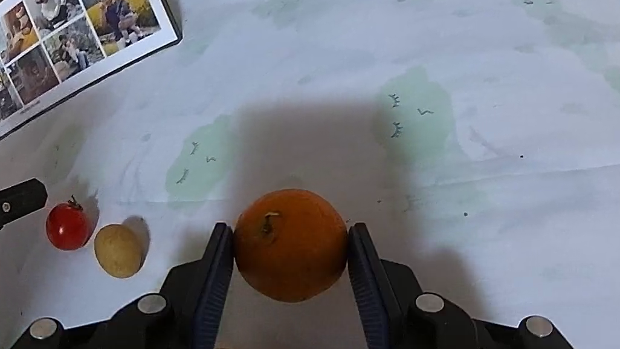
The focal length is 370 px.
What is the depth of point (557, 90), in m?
0.17
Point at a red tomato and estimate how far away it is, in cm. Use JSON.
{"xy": [67, 224], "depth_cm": 18.7}
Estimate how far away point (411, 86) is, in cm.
20.4
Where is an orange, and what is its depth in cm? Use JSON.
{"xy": [289, 237], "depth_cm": 10.6}
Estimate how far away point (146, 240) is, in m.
0.19
